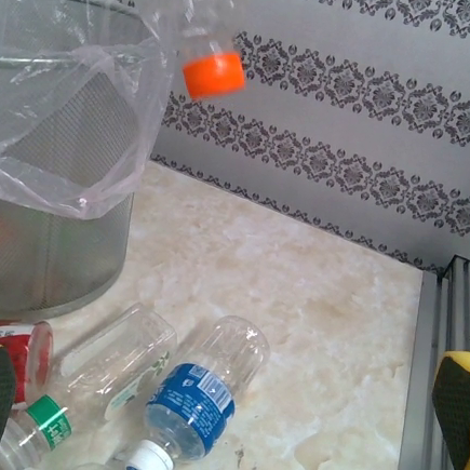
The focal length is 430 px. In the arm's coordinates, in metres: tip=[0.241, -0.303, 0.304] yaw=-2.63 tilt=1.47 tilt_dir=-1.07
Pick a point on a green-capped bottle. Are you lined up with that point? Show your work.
Green-capped bottle: at (98, 366)
Going straight down, the gripper lands: below the picture
Offset right in the picture: about -0.067 m
Offset up in the picture: about 0.182 m
Picture right, in the arm's axes = (cos(yaw), sin(yaw)) = (cos(-2.63), sin(-2.63)) = (-0.872, -0.490)
Picture up, in the arm's axes = (-sin(yaw), cos(yaw)) = (0.490, -0.872)
Move = offset right * picture right + offset up * picture up = -0.067 * (-0.872, -0.490) + 0.182 * (0.490, -0.872) = (0.148, -0.126) m
Target = tip + move = (0.241, -0.303) + (0.148, -0.126) = (0.389, -0.429) m
Length of the move = sqrt(0.148^2 + (-0.126)^2) = 0.194 m
Lined up (within 0.02 m)? 0.194 >= 0.02, so no
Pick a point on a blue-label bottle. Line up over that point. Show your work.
Blue-label bottle: at (196, 399)
Going straight down, the gripper lands: below the picture
Offset right in the picture: about 0.017 m
Offset up in the picture: about 0.145 m
Picture right, in the arm's axes = (cos(yaw), sin(yaw)) = (cos(-2.63), sin(-2.63)) = (-0.872, -0.490)
Picture up, in the arm's axes = (-sin(yaw), cos(yaw)) = (0.490, -0.872)
Move = offset right * picture right + offset up * picture up = 0.017 * (-0.872, -0.490) + 0.145 * (0.490, -0.872) = (0.056, -0.135) m
Target = tip + move = (0.241, -0.303) + (0.056, -0.135) = (0.297, -0.438) m
Length of the move = sqrt(0.056^2 + (-0.135)^2) = 0.146 m
Already lined up (within 0.02 m)? 0.146 >= 0.02, so no
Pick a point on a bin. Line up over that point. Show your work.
Bin: at (1, 223)
Going straight down, the gripper lands: below the picture
Offset right in the picture: about -0.164 m
Offset up in the picture: about 0.234 m
Picture right, in the arm's axes = (cos(yaw), sin(yaw)) = (cos(-2.63), sin(-2.63)) = (-0.872, -0.490)
Picture up, in the arm's axes = (-sin(yaw), cos(yaw)) = (0.490, -0.872)
Move = offset right * picture right + offset up * picture up = -0.164 * (-0.872, -0.490) + 0.234 * (0.490, -0.872) = (0.258, -0.124) m
Target = tip + move = (0.241, -0.303) + (0.258, -0.124) = (0.499, -0.427) m
Length of the move = sqrt(0.258^2 + (-0.124)^2) = 0.286 m
Already lined up (within 0.02 m)? 0.286 >= 0.02, so no
